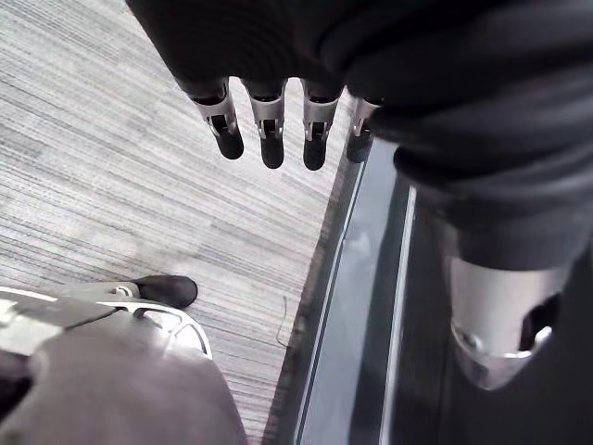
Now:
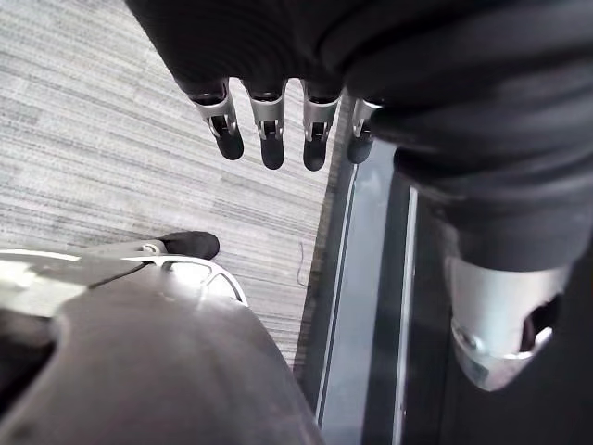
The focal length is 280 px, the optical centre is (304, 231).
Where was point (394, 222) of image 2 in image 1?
[382, 284]
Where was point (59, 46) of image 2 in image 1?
[77, 91]
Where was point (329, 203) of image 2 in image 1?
[318, 258]
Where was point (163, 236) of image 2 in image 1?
[140, 279]
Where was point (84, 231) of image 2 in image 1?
[61, 266]
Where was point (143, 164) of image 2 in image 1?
[134, 204]
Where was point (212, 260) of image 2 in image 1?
[186, 308]
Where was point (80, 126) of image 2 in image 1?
[80, 163]
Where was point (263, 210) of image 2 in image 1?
[250, 260]
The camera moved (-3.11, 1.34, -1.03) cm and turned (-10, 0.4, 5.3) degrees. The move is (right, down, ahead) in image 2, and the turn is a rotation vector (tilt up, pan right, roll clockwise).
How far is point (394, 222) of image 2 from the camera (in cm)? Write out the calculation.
In image 1: (382, 284)
Lens distortion: small
Without the rotation = (382, 284) rotated by (10, -0.4, -5.3) degrees = (381, 227)
Parallax in x = 381 - 394 = -13 px
Pixels from centre = 381 - 304 = 77 px
Depth = (focal length · move right - pixels from centre · move ahead) / parallax = (280 · (-3.11) - 77 · (-1.03)) / (-13) = (-870.8 - (-79.31)) / (-13) = -791.49 / (-13) = 60.9 cm
